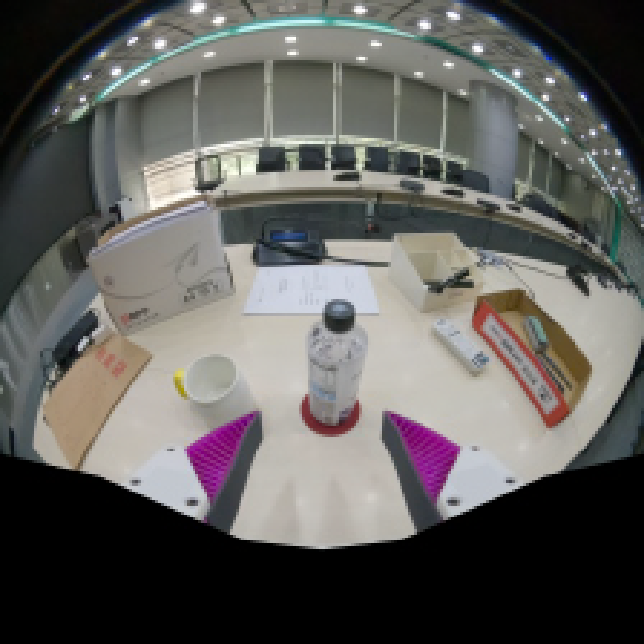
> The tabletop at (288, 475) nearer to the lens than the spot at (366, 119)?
yes
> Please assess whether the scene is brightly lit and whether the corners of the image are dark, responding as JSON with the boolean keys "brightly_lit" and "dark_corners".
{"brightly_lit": true, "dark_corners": true}
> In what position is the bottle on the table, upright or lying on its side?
Upright.
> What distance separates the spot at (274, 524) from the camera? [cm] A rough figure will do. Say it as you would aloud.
twenty-three centimetres
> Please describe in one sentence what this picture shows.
A wide-angle view shows a gripper with two magenta-and-grey fingers facing a pale table that holds a bottle, a mug, boxes, papers and other items, in a large meeting room with rows of chairs.
